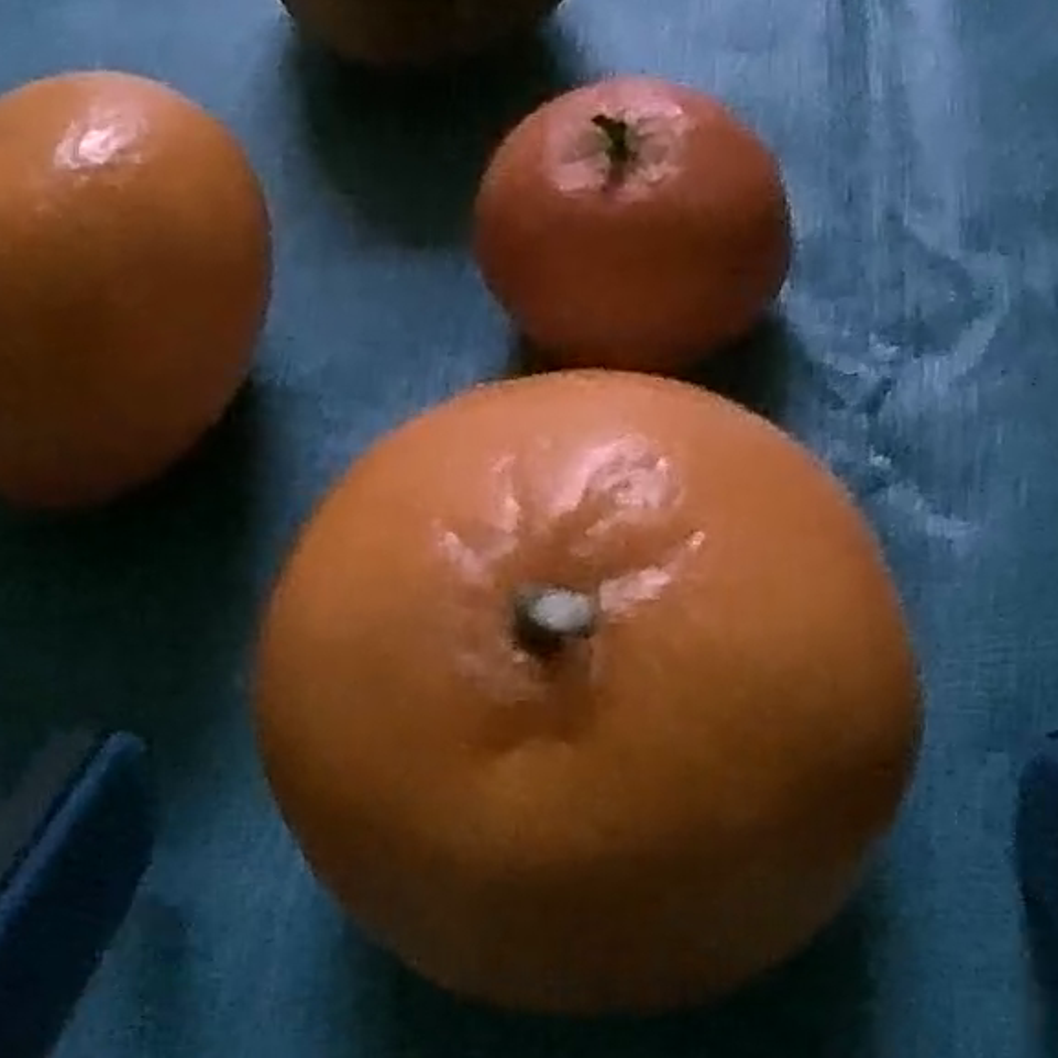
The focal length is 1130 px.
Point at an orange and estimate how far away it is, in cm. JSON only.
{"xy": [580, 684], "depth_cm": 7.8}
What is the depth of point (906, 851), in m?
0.113
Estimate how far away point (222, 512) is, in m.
0.139
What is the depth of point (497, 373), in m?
0.146
